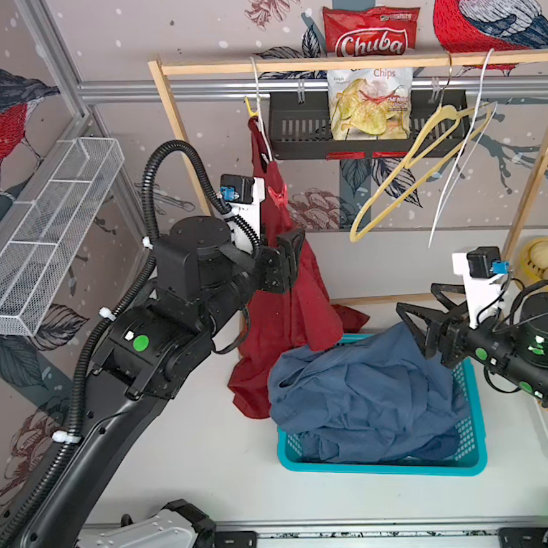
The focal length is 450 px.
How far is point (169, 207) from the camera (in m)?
1.213
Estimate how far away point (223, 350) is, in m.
0.533
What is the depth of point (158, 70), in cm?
61.4
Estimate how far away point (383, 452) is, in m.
0.804
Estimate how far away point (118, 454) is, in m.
0.416
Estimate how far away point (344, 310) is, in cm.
107.9
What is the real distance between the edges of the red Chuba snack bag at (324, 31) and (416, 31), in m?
0.174
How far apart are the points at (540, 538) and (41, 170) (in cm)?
109.7
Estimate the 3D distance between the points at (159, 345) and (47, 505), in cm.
15.4
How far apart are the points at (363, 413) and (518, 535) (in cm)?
32.2
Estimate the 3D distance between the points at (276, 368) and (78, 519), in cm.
38.0
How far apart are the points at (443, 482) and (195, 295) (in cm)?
61.1
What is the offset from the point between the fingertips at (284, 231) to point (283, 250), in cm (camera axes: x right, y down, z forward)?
0.9, 3.1, -9.8
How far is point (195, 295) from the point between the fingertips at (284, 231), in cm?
21.6
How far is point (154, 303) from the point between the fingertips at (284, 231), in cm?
22.1
